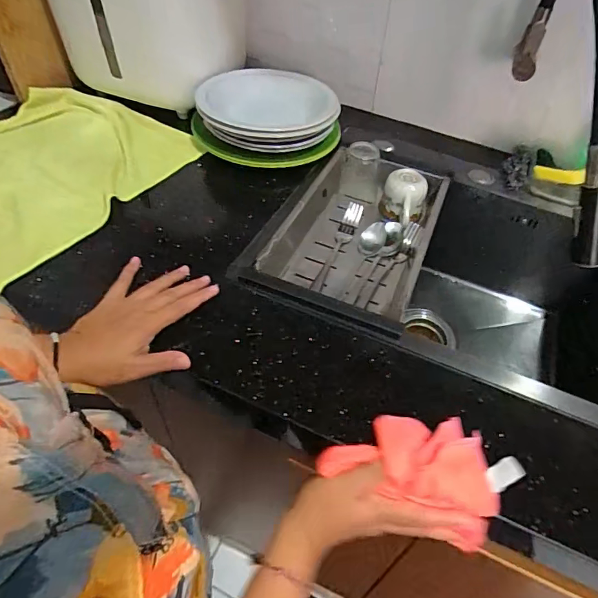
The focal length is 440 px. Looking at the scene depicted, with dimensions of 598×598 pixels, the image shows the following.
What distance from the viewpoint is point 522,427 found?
442mm

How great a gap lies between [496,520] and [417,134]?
63.1 centimetres

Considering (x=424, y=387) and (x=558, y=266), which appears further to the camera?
(x=558, y=266)

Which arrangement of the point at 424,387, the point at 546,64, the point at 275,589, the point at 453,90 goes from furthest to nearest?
1. the point at 453,90
2. the point at 546,64
3. the point at 424,387
4. the point at 275,589

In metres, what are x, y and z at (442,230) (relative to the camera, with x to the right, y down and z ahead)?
(0.256, -0.124, 0.747)

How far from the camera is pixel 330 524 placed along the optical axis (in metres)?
0.396

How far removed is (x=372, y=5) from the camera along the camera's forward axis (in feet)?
2.789

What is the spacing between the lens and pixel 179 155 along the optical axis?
67.3cm

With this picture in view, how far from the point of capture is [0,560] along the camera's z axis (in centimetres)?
19.4

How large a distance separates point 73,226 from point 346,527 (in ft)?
1.515

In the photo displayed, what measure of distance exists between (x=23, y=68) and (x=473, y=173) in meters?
0.746

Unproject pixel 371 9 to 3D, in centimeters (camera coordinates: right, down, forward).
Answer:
(15.6, -62.1, 85.5)

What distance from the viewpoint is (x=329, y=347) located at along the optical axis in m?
0.492

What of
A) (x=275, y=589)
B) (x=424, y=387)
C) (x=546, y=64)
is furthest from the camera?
(x=546, y=64)

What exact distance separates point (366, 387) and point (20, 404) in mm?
299

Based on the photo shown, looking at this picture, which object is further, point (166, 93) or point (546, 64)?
point (166, 93)

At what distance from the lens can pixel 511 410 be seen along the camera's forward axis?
1.485 feet

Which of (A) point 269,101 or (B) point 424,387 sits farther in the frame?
(A) point 269,101

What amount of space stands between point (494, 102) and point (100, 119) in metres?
0.660

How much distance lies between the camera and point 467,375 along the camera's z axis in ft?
1.555

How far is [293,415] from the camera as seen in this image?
1.482ft

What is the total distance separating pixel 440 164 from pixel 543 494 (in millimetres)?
500

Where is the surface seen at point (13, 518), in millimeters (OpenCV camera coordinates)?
(-114, 86, 207)
